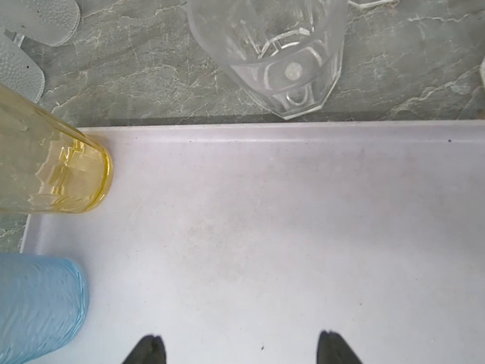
how much do we shift the wrist sideways to center the fingers on the tray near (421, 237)
(in inches)
Right 4.3 inches
Depth reading at the tray in inches?
About 7.4 inches
